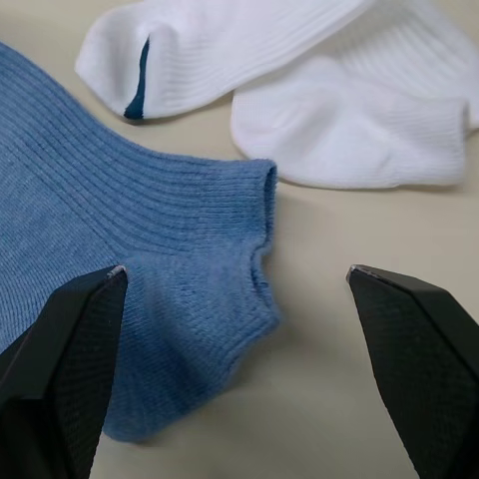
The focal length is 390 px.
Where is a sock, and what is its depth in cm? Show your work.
Location: (334, 130)
Opposite edges: (235, 94), (463, 169)
Size in pixels = sqrt((463 - 235)**2 + (169 - 94)**2) = 240 px
Physical size ~ 8.4 cm
Depth = focal length * physical size / size in pixels = 390 * 8.4 / 240 = 13.7 cm
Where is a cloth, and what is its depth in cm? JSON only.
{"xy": [33, 199], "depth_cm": 14.3}
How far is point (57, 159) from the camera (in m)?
0.147
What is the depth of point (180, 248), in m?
0.125
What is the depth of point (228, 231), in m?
0.122
